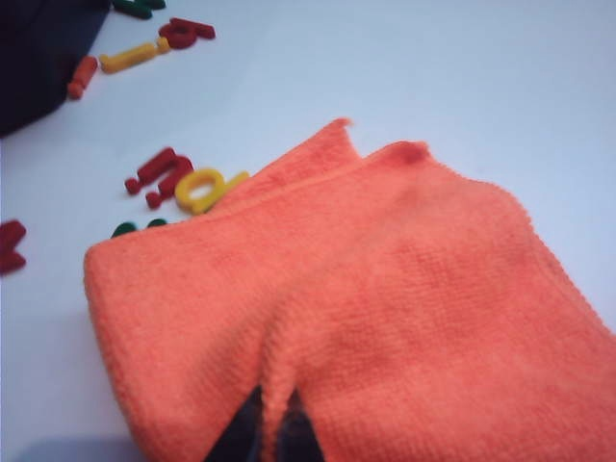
the orange cloth at pixel [385, 308] compared to the letter magnets at pixel [197, 188], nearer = The orange cloth.
Euclidean distance the orange cloth at pixel [385, 308] to the letter magnets at pixel [197, 188] = 11.2 centimetres.
the point at [61, 33] depth beyond the point at [482, 238] = 8.0 centimetres.
